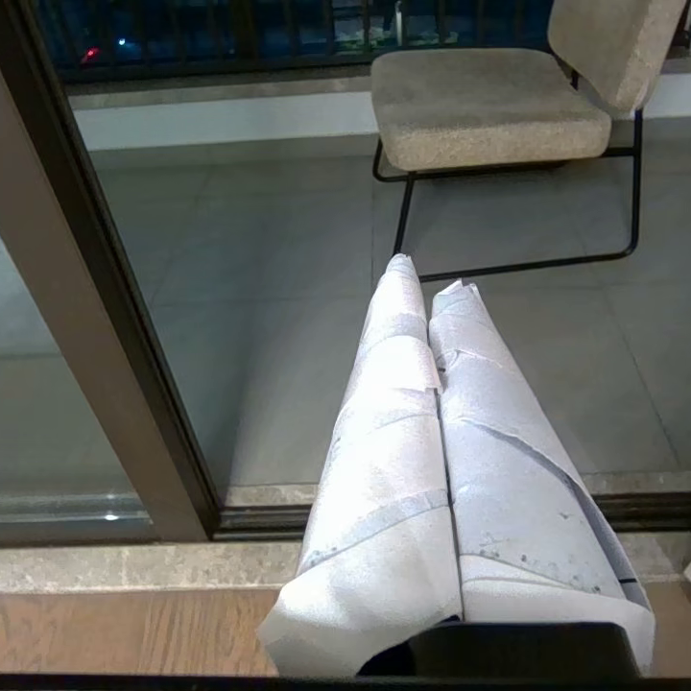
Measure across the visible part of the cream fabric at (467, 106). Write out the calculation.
Actual span: about 52.6 cm
Endpoints: (375, 113), (585, 98)
Apparent span = sqrt((585 - 375)^2 + (113 - 98)^2) = 211 px
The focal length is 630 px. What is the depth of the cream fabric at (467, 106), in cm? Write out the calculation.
Distance from the camera = focal length * actual span / apparent span = 630 * 52.6 / 211 = 157.1 cm
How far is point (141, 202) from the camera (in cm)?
204.1
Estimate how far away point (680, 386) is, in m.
1.370
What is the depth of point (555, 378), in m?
1.410
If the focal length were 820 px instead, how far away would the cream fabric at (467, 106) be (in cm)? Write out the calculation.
Distance from the camera = focal length * actual span / apparent span = 820 * 52.6 / 211 = 204.4 cm
